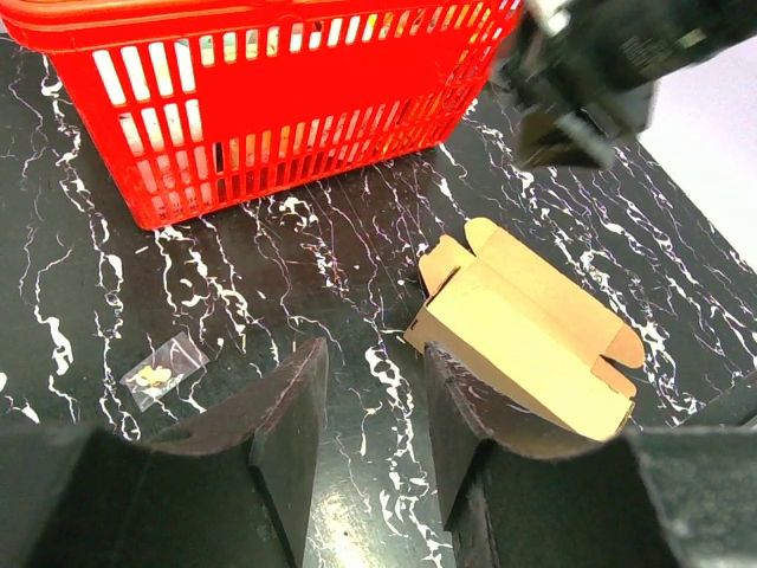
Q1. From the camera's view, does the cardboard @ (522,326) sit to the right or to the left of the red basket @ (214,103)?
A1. right

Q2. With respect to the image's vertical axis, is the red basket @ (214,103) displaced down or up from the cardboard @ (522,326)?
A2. up

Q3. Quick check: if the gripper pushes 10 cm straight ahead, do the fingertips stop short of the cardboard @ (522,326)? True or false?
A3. true

